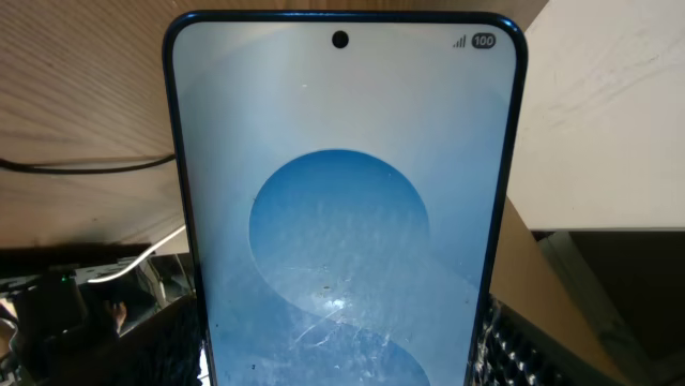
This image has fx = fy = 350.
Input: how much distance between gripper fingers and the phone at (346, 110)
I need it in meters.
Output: 0.056 m
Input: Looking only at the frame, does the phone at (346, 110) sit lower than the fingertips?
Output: no
